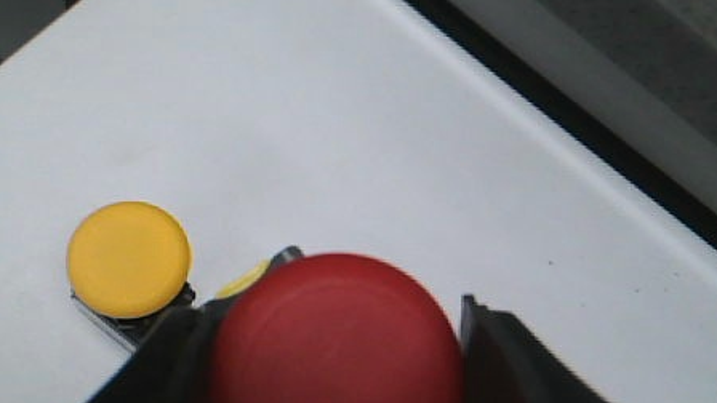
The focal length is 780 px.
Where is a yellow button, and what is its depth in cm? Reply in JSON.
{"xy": [130, 253], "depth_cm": 25.0}
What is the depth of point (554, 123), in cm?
39.2
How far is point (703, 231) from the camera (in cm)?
38.4
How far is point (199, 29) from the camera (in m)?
0.371
